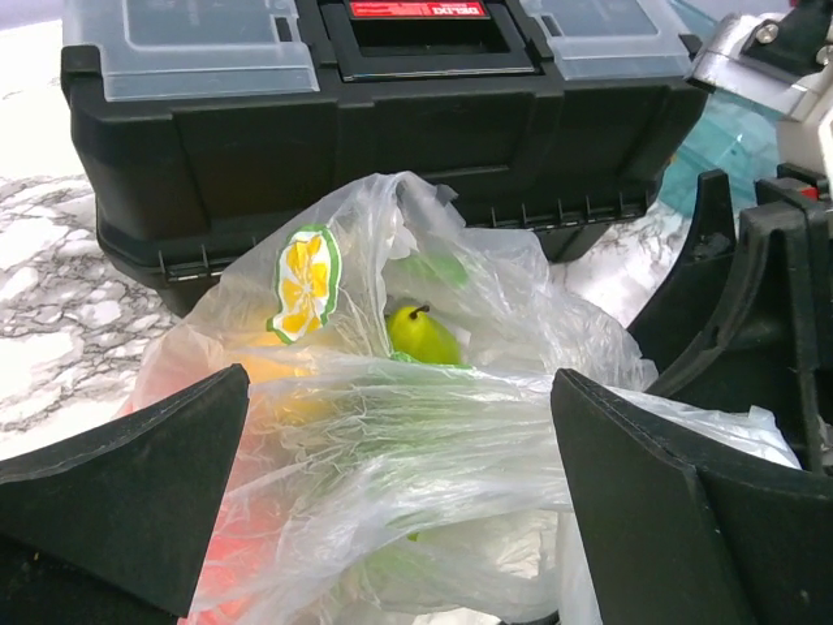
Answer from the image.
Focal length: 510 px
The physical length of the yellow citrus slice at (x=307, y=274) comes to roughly 4.8 centimeters.
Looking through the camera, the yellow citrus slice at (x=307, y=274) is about 20.8 centimeters away.
